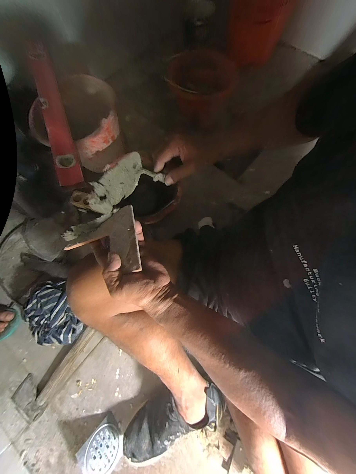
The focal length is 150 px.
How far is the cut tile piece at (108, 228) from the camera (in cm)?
28.7
